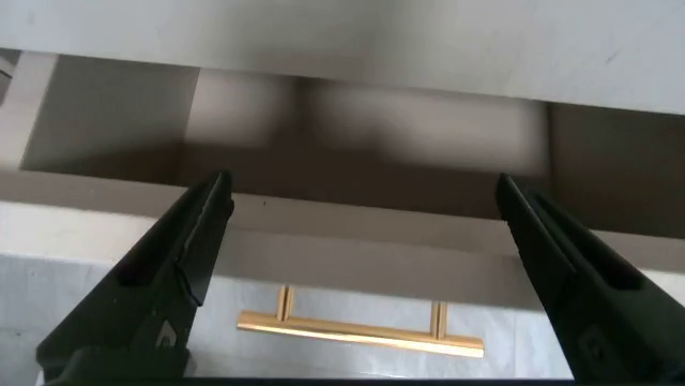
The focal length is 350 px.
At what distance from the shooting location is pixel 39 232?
14.0cm

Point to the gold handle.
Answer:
(359, 332)

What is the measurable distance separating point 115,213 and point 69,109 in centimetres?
9.2

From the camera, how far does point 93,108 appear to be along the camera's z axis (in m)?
0.205

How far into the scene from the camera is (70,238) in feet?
0.458

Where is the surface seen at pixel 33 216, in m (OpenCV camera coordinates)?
(-0.127, 0.010, 0.142)

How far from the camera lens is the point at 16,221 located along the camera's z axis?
142 mm

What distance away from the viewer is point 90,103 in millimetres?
203

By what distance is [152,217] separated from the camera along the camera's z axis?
14.1 centimetres

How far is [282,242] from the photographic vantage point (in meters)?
0.133

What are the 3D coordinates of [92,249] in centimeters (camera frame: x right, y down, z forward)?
(-10.0, 2.3, 13.9)

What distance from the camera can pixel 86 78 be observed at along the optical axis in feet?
0.644
